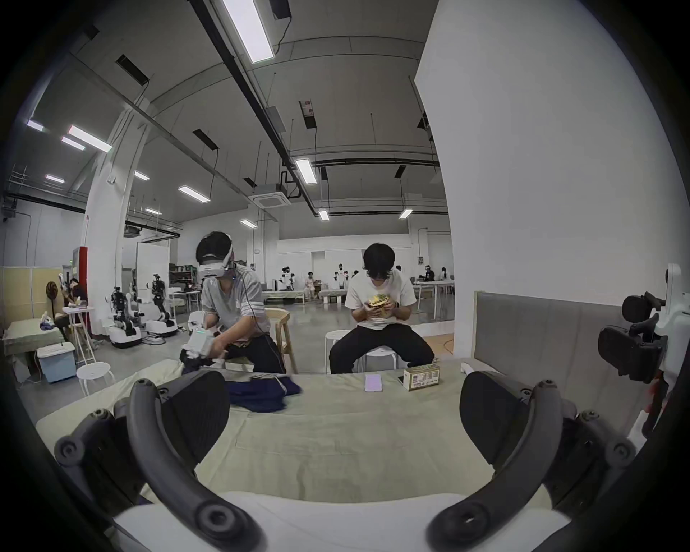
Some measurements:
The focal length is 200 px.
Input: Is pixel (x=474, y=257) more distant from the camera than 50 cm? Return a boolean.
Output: True
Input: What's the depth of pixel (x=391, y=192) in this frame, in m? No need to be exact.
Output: Approx. 9.53 m.
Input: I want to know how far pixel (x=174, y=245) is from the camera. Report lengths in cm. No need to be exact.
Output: Approx. 890 cm.
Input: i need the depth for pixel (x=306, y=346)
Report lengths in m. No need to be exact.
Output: Approx. 2.93 m.
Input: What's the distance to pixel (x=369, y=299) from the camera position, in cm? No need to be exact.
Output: Approx. 127 cm.
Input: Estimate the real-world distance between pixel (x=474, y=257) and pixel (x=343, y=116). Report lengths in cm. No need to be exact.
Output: Approx. 549 cm.
